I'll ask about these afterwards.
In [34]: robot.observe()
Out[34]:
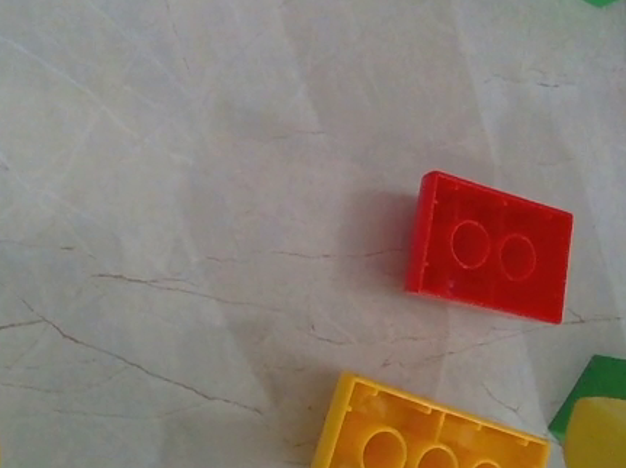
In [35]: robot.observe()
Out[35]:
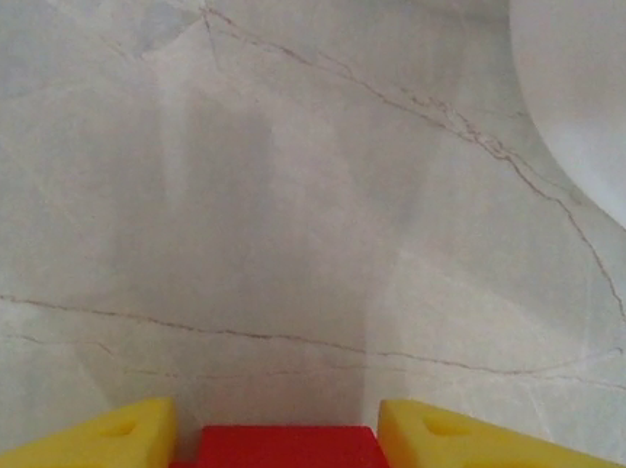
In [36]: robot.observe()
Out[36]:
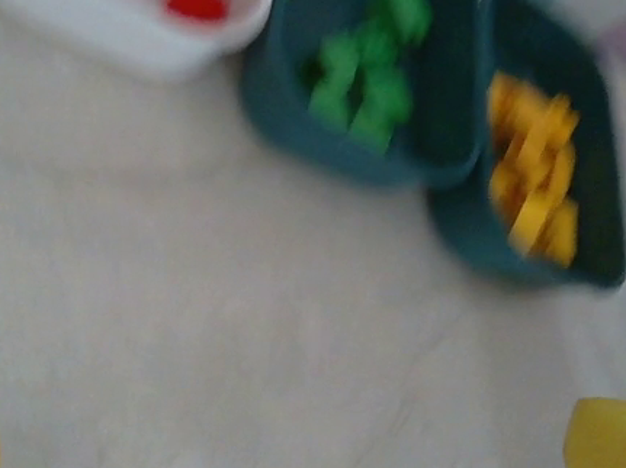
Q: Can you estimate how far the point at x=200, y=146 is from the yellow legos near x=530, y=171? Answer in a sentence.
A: The direct distance between the yellow legos near x=530, y=171 and the point at x=200, y=146 works out to 26.8 cm.
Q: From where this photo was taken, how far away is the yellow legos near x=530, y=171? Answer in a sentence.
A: The depth of the yellow legos near x=530, y=171 is 45.9 cm.
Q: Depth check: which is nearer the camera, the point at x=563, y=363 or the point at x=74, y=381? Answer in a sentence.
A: In this photo, of the point at x=563, y=363 and the point at x=74, y=381, the one closer to the camera is the point at x=74, y=381.
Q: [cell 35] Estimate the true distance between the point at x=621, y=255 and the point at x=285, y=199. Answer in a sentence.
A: The actual distance between the point at x=621, y=255 and the point at x=285, y=199 is close to 6.5 cm.
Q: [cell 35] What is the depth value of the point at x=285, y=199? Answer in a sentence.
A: The point at x=285, y=199 appears at a camera distance of 9.5 cm.
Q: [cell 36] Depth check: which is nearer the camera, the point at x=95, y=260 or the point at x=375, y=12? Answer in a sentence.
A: In the comparison between the point at x=95, y=260 and the point at x=375, y=12, the closer to the camera is the point at x=95, y=260.
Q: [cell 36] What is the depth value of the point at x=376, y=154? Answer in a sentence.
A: Measured from the camera, the point at x=376, y=154 is 32.5 cm away.
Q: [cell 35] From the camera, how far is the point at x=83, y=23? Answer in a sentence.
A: The point at x=83, y=23 lies at roughly 8.6 cm from the camera.
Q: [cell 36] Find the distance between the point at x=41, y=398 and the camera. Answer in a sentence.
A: In camera coordinates, the point at x=41, y=398 has a depth of 25.5 cm.
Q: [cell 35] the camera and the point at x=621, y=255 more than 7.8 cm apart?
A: yes
